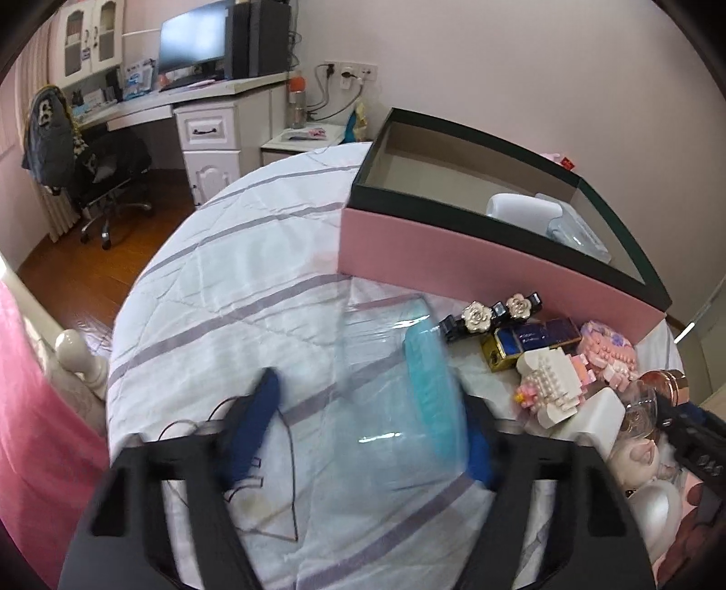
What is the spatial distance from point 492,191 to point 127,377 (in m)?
0.36

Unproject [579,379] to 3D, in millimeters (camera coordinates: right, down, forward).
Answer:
(124, 45, 113)

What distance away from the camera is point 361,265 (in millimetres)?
159

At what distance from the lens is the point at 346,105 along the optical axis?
110.0 centimetres

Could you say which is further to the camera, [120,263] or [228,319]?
[120,263]

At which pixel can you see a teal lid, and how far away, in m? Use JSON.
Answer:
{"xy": [408, 400], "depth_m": 0.119}

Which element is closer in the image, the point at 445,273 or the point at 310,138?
the point at 445,273

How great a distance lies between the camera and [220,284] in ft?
0.48

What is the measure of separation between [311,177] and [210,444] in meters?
0.23

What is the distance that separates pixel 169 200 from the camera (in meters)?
1.39

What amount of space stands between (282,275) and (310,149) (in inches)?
38.88

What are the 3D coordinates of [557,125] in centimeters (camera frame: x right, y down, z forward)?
(96.1, -82.7, 87.8)

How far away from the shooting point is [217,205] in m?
0.20

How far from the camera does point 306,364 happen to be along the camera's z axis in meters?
0.12

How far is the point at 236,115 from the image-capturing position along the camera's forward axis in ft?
2.44

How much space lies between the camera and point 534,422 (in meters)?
0.11

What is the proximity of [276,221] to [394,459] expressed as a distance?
16.6 centimetres

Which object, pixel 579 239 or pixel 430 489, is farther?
pixel 579 239
